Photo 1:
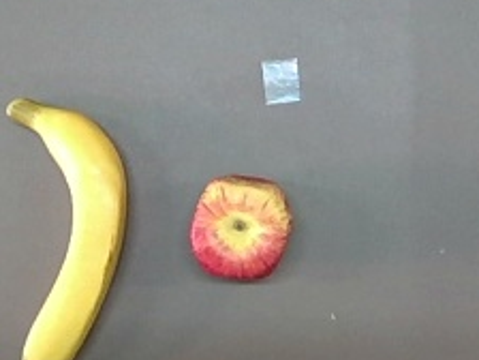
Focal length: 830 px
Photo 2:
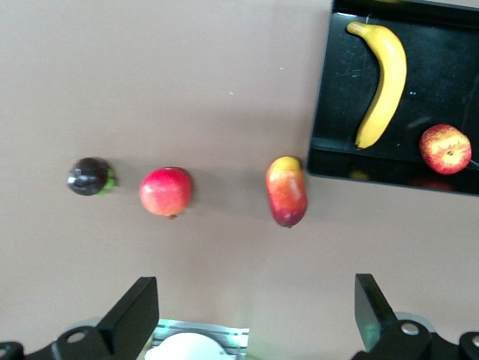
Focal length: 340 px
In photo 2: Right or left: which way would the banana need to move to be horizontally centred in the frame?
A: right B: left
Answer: B
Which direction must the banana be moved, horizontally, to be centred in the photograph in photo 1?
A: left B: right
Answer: B
